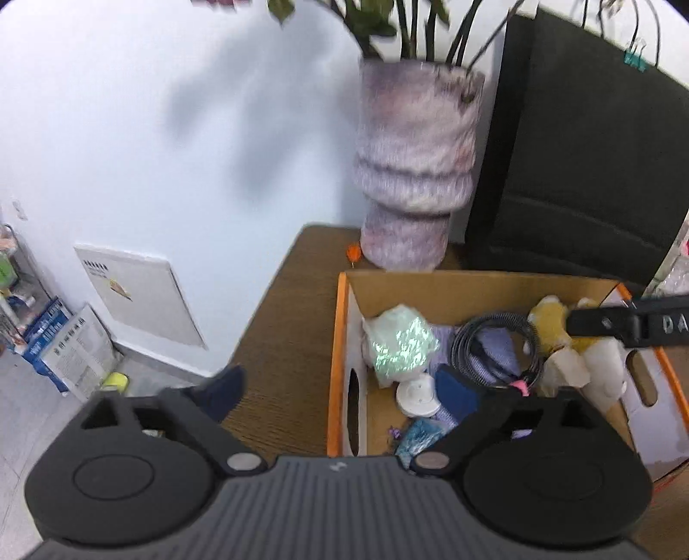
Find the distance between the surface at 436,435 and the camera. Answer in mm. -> Estimated at 209 millimetres.
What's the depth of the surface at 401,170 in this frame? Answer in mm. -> The camera is 269 millimetres from the surface at 401,170.
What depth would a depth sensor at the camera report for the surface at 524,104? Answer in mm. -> About 214 millimetres.
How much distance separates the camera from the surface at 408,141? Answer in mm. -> About 251 millimetres.
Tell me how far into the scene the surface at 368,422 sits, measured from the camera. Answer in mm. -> The surface at 368,422 sits about 239 millimetres away.
